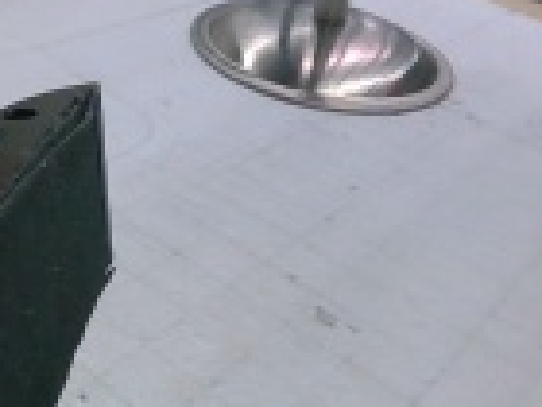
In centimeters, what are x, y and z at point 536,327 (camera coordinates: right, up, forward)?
(9.2, -4.2, 29.3)

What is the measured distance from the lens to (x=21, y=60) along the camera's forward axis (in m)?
0.397

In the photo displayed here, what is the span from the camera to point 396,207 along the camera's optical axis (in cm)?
34.3

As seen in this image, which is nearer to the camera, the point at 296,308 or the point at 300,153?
the point at 296,308

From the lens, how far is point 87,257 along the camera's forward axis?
9.2 cm

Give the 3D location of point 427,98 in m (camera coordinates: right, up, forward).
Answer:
(0.082, 0.055, 0.430)

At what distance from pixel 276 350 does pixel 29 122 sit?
0.187 m

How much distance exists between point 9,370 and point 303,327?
205 mm

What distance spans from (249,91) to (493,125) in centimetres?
12.5

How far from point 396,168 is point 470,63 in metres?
0.149

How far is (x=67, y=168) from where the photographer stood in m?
0.086

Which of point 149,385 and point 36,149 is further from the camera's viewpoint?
point 149,385

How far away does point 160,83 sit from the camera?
40.0 centimetres

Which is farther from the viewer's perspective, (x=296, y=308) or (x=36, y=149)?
(x=296, y=308)

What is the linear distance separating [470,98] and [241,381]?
0.251 m

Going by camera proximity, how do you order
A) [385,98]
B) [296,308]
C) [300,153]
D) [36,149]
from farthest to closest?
[385,98] > [300,153] > [296,308] > [36,149]

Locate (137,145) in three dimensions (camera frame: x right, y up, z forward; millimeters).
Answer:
(-55, 25, 351)

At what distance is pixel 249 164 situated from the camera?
0.351m

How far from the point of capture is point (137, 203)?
31.6 centimetres

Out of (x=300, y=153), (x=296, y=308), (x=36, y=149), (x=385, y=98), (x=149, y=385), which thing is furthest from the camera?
(x=385, y=98)

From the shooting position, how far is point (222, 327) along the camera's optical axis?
268mm

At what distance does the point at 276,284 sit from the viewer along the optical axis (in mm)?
291
